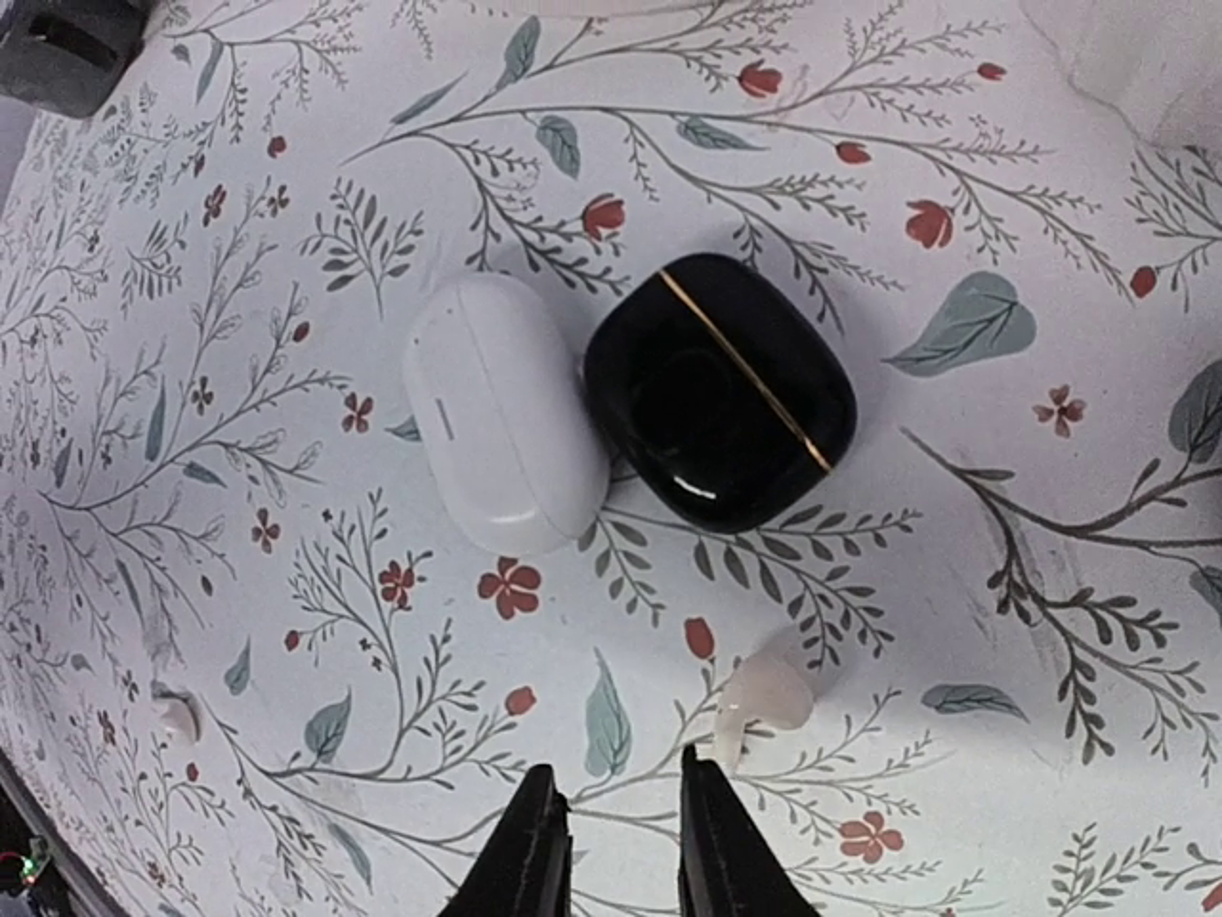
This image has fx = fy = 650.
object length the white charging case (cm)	6.3
